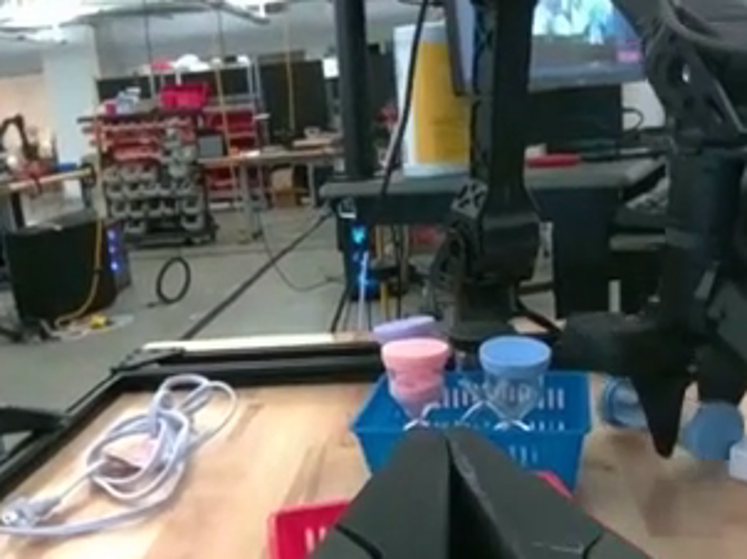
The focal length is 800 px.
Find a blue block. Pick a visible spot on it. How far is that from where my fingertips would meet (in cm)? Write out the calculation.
Where the fingertips would meet: at (450, 459), depth ≈ 11.0 cm
Blue block: at (711, 431), depth ≈ 54.0 cm
Forward = object depth - fingertip depth = 54.0 - 11.0 = 43.0 cm
Right of the fingertips ≈ 21.7 cm
Down from the fingertips ≈ 5.7 cm
Total distance = sqrt(forward^2 + right^2 + down^2) = sqrt(43.0^2 + 21.7^2 + 5.7^2) = 48.5 cm
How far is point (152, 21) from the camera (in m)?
5.101
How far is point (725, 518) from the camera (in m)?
0.478
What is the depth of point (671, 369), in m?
0.513
